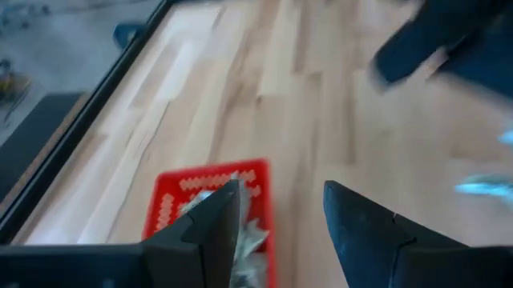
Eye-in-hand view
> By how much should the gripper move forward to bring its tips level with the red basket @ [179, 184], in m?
0.135 metres.
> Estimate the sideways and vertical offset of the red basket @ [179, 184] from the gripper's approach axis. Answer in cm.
Left by 9.0 centimetres, down by 6.9 centimetres.
